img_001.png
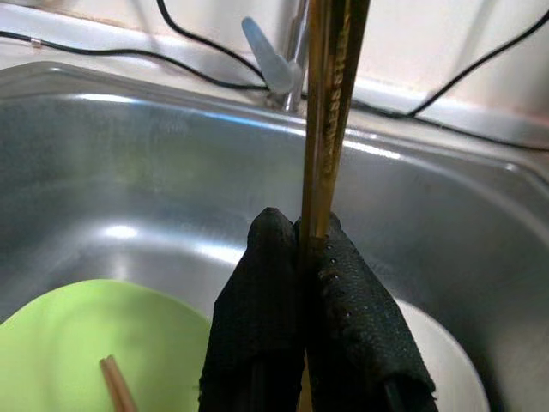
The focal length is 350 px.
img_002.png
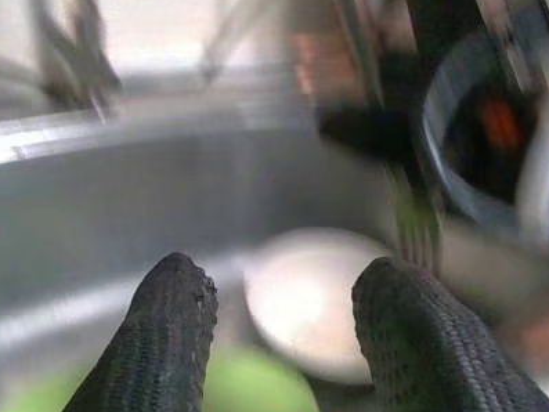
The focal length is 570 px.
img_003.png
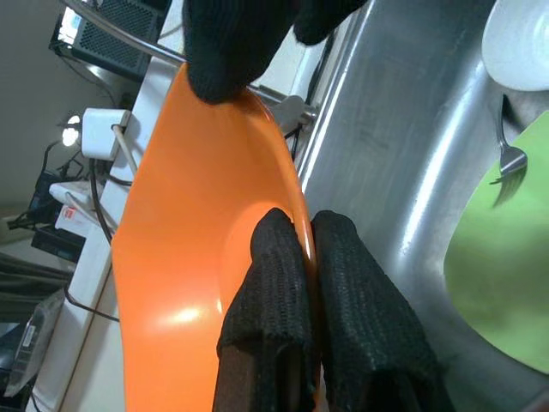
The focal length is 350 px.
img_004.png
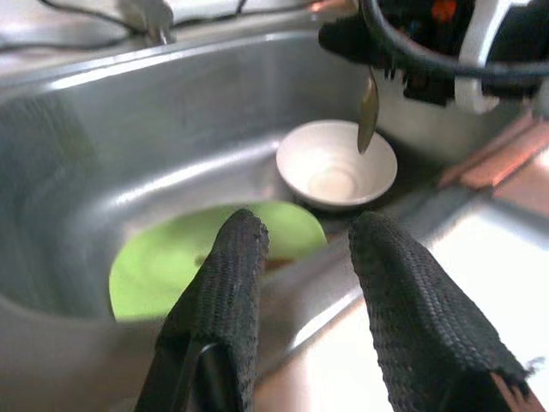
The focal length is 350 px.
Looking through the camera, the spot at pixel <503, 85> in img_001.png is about 0.386 meters away.
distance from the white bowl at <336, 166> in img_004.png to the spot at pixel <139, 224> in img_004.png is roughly 0.272 meters
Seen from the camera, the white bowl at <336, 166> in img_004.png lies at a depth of 0.485 meters.
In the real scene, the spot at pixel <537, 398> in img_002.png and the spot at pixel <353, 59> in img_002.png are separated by 0.644 meters, point to point.
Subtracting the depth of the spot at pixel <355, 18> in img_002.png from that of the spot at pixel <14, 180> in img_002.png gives -0.235 meters.
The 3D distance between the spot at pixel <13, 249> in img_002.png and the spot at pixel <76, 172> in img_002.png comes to 0.082 meters.
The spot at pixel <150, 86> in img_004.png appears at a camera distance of 0.414 meters.
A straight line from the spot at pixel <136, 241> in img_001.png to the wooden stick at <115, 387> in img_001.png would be 0.157 meters long.
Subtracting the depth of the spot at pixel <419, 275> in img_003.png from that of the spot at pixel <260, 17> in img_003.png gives -0.312 meters.
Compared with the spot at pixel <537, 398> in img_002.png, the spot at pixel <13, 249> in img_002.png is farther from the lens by 0.373 meters.
